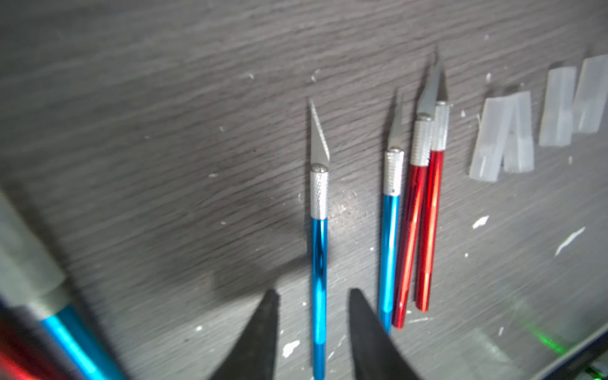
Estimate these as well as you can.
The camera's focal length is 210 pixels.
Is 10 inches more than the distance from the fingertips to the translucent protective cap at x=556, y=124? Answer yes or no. Yes.
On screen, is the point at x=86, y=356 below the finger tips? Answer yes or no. Yes.
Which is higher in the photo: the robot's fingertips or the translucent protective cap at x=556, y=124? The translucent protective cap at x=556, y=124.
